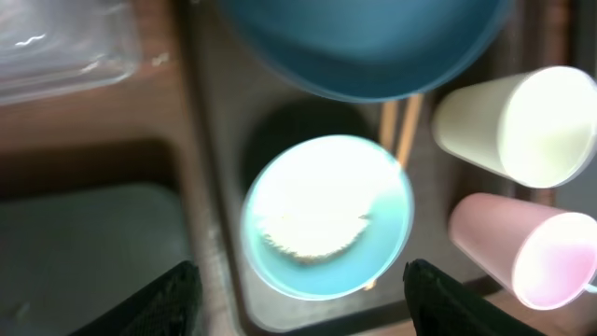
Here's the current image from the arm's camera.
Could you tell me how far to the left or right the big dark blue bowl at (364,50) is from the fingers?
Right 1.9 in
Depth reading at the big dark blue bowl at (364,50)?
9.0 in
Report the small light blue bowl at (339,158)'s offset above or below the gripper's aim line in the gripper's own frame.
Down 0.9 in
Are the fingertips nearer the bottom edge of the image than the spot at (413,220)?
Yep
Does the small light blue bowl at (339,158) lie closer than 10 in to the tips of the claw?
Yep
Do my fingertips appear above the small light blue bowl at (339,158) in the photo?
Nope
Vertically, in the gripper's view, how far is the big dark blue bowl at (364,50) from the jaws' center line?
Up 2.0 in
